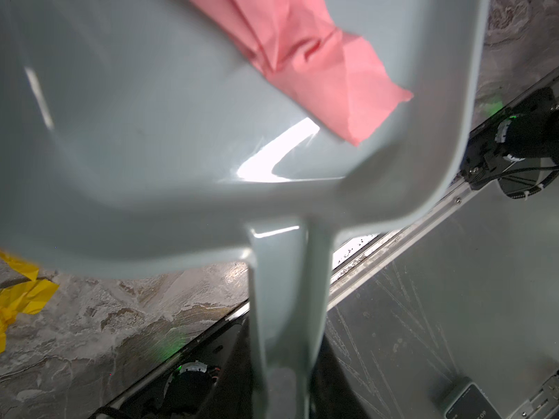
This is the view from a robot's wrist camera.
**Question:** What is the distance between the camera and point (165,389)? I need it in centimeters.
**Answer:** 33.0 centimeters

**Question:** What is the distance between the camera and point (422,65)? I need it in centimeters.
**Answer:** 6.6 centimeters

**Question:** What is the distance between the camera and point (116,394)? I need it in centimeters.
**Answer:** 34.1 centimeters

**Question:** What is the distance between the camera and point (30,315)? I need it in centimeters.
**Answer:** 30.5 centimeters

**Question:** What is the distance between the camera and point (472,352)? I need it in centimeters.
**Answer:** 43.4 centimeters

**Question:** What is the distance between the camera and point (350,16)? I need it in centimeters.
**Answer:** 5.9 centimeters

